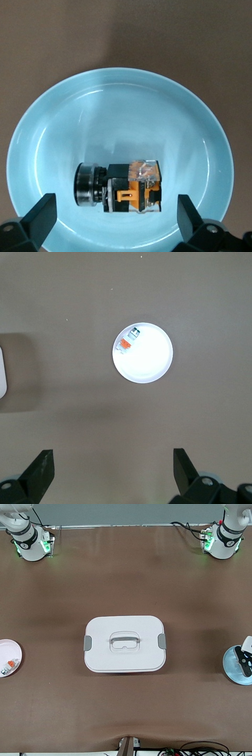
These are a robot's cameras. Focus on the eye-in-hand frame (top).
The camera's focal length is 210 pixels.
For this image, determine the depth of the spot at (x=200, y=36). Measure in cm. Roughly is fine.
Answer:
16
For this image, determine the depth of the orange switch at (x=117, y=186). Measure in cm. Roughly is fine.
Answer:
15
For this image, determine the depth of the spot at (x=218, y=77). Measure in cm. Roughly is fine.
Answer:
17
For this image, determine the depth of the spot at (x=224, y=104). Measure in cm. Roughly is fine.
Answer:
17
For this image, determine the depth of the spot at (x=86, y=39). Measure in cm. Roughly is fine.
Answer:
16
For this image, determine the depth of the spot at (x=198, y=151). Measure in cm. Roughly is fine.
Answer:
17
